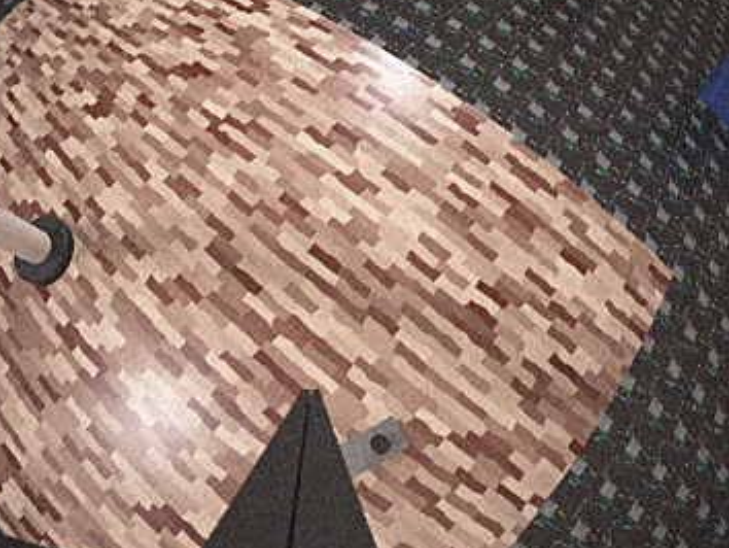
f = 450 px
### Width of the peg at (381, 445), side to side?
about 18 millimetres

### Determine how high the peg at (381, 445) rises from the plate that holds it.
about 24 millimetres

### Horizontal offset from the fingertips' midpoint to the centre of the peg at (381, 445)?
about 69 millimetres

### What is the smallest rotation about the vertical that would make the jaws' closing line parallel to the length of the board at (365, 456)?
about 28 degrees

